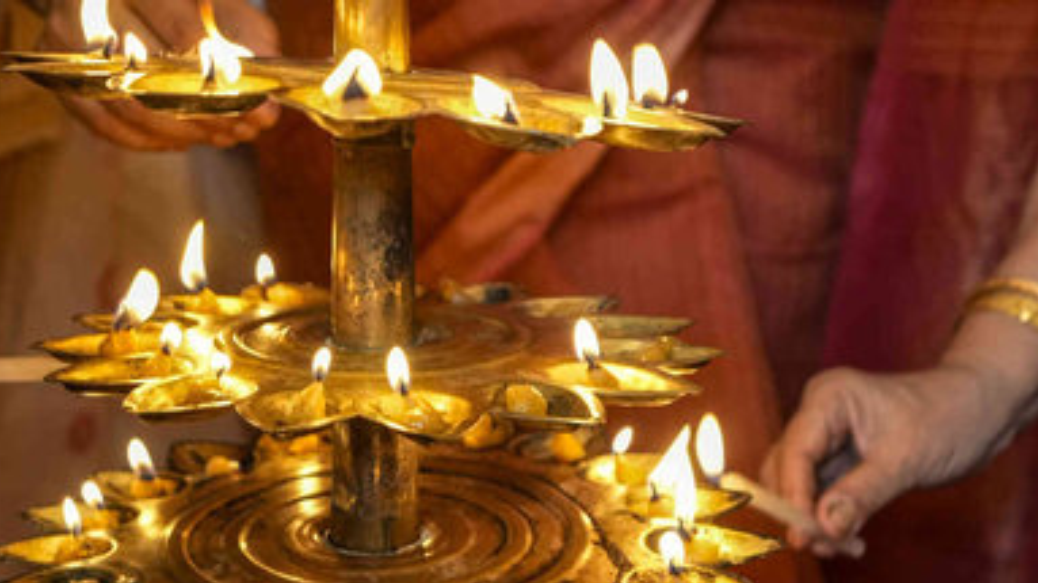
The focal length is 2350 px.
(1) Let me know whether the spot at (1001,161) is farther from the camera than 260 centimetres.
Solution: No.
(2) How far does the white stick near (787,511) lie from the point of view of this shot (centimetres)?
Solution: 92.0
(3) How much is the distance from the white stick near (787,511) to the spot at (1001,161) (centimetres)?
Solution: 31.7
(4) distance camera the spot at (369,280)
Report lengths in centimetres.
Solution: 81.9
(5) If you stretched a string from the spot at (901,408) straight to the spot at (573,448), how long would it be (centimetres)?
Solution: 18.7
